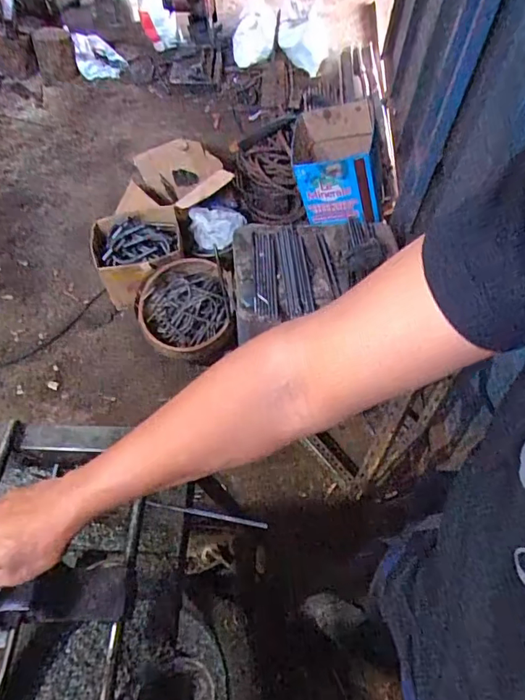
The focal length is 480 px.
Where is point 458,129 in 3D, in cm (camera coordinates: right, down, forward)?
(56.9, -64.0, 138.7)

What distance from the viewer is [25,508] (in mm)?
417

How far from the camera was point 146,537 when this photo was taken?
681 millimetres

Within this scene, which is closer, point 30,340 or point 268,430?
point 268,430

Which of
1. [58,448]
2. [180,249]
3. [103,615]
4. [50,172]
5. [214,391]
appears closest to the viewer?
[214,391]

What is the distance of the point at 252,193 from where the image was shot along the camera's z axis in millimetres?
2010

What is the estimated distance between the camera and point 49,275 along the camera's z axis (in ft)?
5.953

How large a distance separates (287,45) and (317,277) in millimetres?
1749

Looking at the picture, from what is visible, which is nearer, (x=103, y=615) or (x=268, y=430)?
(x=268, y=430)

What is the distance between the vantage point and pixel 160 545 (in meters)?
0.686

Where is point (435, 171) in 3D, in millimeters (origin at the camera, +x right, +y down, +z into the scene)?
(536, -554, 1483)

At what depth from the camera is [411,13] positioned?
7.286 ft

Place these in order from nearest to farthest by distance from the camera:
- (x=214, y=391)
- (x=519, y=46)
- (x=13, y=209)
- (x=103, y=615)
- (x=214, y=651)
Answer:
(x=214, y=391) < (x=103, y=615) < (x=214, y=651) < (x=519, y=46) < (x=13, y=209)

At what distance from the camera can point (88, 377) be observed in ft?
5.149

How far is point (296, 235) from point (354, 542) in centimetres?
89.9

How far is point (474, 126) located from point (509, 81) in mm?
136

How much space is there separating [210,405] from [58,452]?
46.0 centimetres

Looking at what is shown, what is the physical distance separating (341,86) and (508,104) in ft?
4.551

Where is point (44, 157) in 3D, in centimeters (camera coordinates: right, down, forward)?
(-110.0, -96.8, 241.0)

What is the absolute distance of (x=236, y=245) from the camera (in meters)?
1.381

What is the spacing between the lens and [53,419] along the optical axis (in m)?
1.509

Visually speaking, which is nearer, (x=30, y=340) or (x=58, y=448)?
(x=58, y=448)

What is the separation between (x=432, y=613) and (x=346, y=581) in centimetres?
89.4
